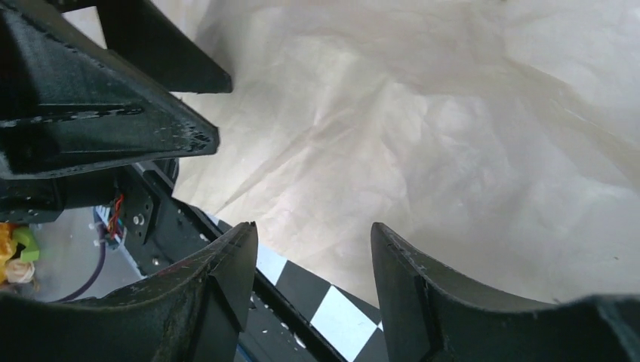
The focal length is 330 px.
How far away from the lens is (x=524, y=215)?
5.41 inches

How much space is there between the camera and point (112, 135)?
139 millimetres

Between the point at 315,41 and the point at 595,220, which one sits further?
the point at 315,41

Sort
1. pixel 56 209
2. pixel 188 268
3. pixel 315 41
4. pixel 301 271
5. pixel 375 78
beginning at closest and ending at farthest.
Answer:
pixel 188 268
pixel 375 78
pixel 315 41
pixel 301 271
pixel 56 209

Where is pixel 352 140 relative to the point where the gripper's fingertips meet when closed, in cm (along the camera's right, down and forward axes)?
(2.2, -4.4, 3.2)

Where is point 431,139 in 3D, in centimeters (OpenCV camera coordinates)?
(5.3, -2.1, 15.6)

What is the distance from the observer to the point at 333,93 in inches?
7.30

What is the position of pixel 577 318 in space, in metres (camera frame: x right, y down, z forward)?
(0.028, 0.015, 0.035)

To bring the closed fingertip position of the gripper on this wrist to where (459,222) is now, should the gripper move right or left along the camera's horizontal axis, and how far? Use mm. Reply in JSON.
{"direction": "right", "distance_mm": 69}

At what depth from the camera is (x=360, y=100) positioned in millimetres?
176

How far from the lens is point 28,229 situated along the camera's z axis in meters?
0.652

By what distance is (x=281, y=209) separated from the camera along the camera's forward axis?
0.215m

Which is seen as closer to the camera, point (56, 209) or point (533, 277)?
point (533, 277)

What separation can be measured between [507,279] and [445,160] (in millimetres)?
59

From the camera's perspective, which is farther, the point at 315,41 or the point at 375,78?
the point at 315,41

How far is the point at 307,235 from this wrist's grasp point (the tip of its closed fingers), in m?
0.058

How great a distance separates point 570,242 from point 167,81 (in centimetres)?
24.2

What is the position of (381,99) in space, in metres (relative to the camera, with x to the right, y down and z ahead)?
(0.032, -0.044, 0.169)

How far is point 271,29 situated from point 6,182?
0.294 metres

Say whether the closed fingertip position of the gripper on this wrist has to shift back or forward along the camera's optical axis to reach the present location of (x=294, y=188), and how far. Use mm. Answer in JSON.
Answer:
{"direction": "forward", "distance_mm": 58}

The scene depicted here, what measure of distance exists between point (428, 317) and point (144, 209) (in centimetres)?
38.1

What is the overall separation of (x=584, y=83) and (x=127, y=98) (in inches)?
8.04

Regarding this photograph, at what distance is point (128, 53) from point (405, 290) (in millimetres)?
219

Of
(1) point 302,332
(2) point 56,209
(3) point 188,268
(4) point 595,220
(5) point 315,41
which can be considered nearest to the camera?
(3) point 188,268

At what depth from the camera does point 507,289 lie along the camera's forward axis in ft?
0.463

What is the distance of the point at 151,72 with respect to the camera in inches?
8.50

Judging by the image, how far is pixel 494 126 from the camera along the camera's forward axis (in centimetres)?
14.2
